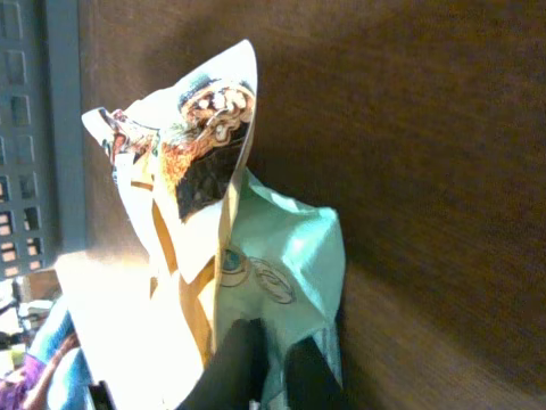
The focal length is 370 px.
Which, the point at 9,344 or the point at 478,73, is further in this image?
the point at 9,344

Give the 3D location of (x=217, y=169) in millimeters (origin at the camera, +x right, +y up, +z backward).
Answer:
(-15, 10, -101)

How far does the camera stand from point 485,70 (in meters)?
0.08

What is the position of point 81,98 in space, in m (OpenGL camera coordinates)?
(-0.189, 0.105, -0.358)

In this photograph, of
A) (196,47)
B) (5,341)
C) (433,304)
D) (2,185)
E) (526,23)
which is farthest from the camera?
(5,341)

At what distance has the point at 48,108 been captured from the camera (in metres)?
0.34

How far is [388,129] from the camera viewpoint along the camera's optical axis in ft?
0.31

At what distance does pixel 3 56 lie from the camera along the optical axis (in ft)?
0.99

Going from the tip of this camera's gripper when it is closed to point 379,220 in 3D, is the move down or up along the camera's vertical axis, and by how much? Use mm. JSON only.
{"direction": "up", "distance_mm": 30}

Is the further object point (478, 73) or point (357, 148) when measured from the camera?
point (357, 148)

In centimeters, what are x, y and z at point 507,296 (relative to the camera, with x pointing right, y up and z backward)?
(4.9, -1.9, -7.8)

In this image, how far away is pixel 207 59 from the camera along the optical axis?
16.1cm

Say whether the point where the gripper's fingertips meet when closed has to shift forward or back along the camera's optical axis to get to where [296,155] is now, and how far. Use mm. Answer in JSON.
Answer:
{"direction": "forward", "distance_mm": 29}

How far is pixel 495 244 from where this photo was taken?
0.259ft

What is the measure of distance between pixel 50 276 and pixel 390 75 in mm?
2375

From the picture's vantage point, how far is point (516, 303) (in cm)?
7.7

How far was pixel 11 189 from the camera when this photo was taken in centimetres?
34.7

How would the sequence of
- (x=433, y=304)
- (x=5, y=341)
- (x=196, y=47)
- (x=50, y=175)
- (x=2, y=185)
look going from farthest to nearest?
(x=5, y=341) > (x=50, y=175) > (x=2, y=185) > (x=196, y=47) > (x=433, y=304)

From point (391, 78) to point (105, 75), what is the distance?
0.26 m

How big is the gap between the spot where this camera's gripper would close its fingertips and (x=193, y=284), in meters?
0.02

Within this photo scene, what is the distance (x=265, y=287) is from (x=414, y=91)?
2.35 inches

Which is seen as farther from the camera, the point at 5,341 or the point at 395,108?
the point at 5,341

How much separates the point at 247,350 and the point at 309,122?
0.07 meters

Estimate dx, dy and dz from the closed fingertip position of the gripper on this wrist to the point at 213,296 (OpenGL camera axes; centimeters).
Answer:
(-1.3, 1.1, -0.1)

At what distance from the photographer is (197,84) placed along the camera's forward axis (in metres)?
0.11

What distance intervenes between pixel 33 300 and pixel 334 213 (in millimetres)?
2264

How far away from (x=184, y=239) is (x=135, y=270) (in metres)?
0.20
